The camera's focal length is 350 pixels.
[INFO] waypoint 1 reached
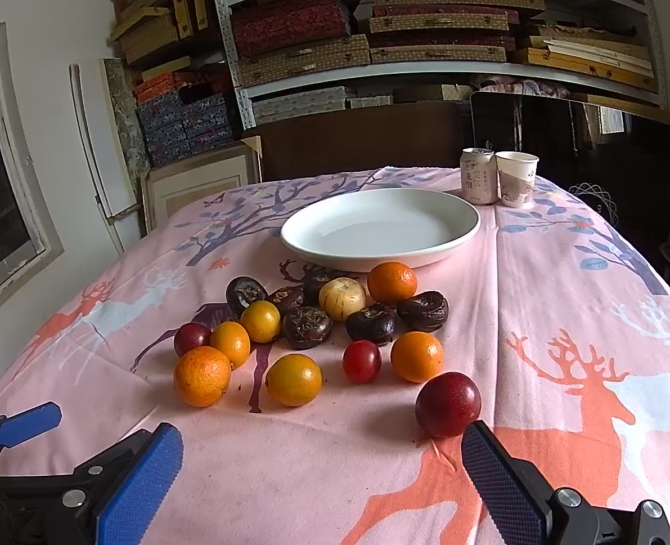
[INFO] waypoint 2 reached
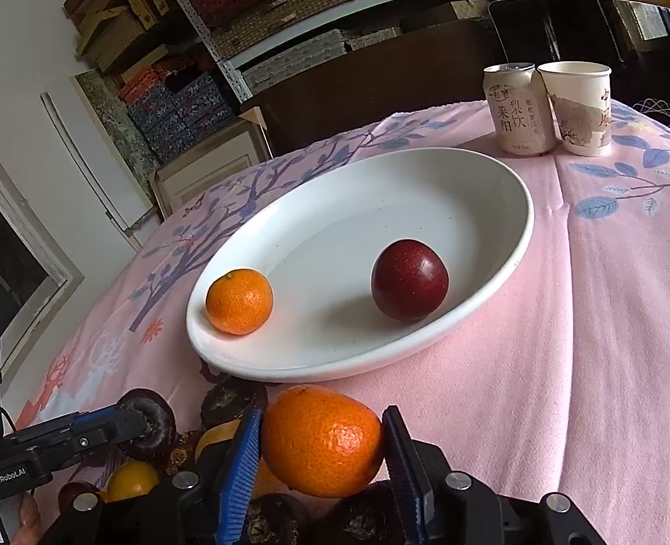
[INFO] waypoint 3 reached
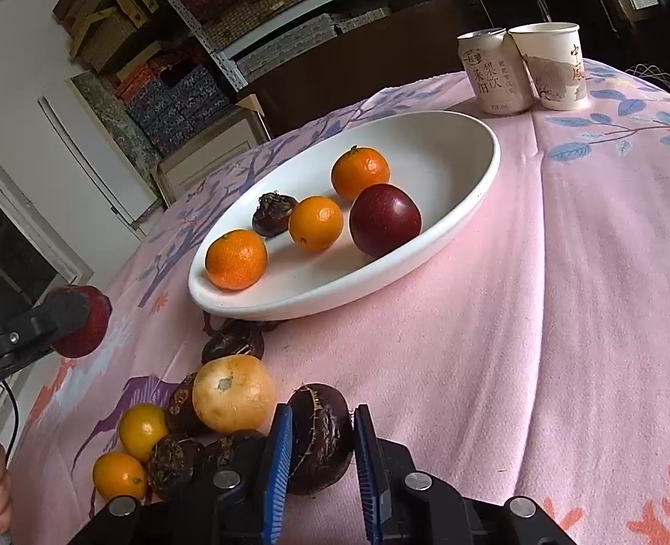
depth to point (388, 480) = 75 millimeters
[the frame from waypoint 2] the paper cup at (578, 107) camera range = 225 millimeters
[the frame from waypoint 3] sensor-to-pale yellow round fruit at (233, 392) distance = 153 millimeters
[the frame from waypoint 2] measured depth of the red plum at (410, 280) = 162 millimeters
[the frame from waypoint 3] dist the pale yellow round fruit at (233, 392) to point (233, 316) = 47 millimeters
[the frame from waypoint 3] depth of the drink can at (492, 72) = 274 millimeters
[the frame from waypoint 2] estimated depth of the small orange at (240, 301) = 214 millimeters
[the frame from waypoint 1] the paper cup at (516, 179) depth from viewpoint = 486 millimeters
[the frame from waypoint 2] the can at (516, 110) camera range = 269 millimeters
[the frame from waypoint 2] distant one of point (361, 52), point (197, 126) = point (197, 126)
